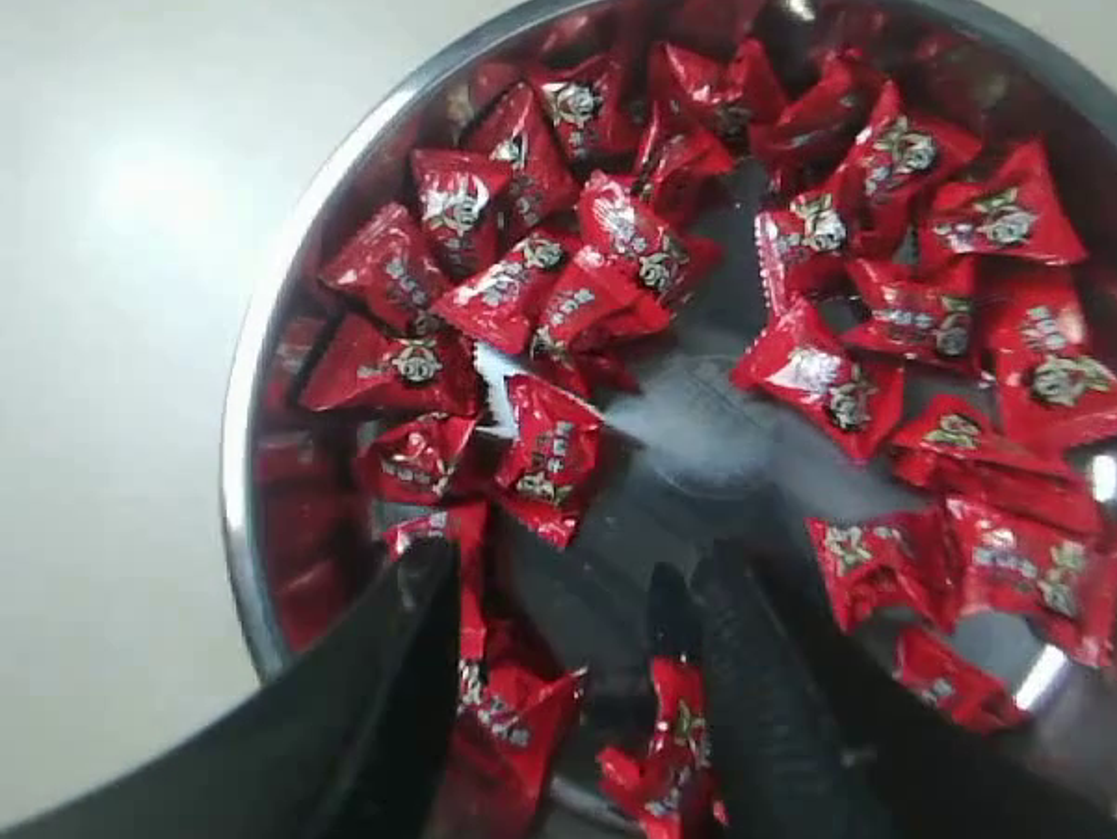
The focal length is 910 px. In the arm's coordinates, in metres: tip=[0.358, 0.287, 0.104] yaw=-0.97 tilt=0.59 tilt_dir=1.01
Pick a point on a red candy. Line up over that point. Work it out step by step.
Red candy: pixel (800, 361)
Where the gripper would land: (696, 565)
Offset right in the image ≈ 0.027 m
Offset up in the image ≈ 0.050 m
Image right, in the arm's axes = (cos(yaw), sin(yaw)) = (cos(-0.97), sin(-0.97)) = (0.565, -0.825)
Image up, in the arm's axes = (-sin(yaw), cos(yaw)) = (0.825, 0.565)
Move = offset right * image right + offset up * image up = 0.027 * (0.565, -0.825) + 0.050 * (0.825, 0.565) = (0.057, 0.006) m
Target = tip + move = (0.358, 0.287) + (0.057, 0.006) = (0.415, 0.293) m
Distance to move = sqrt(0.057^2 + 0.006^2) = 0.057 m
Lined up to begin with (within 0.02 m)? 0.057 >= 0.02, so no
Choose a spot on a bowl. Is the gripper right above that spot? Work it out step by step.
Bowl: pixel (1108, 733)
Where the gripper would land: (696, 565)
Offset right in the image ≈ 0.084 m
Offset up in the image ≈ -0.030 m
Image right, in the arm's axes = (cos(yaw), sin(yaw)) = (cos(-0.97), sin(-0.97)) = (0.565, -0.825)
Image up, in the arm's axes = (-sin(yaw), cos(yaw)) = (0.825, 0.565)
Move = offset right * image right + offset up * image up = 0.084 * (0.565, -0.825) + (-0.030) * (0.825, 0.565) = (0.023, -0.086) m
Target = tip + move = (0.358, 0.287) + (0.023, -0.086) = (0.381, 0.201) m
Distance to move = sqrt(0.023^2 + (-0.086)^2) = 0.089 m
Lined up (within 0.02 m)? 0.089 >= 0.02, so no
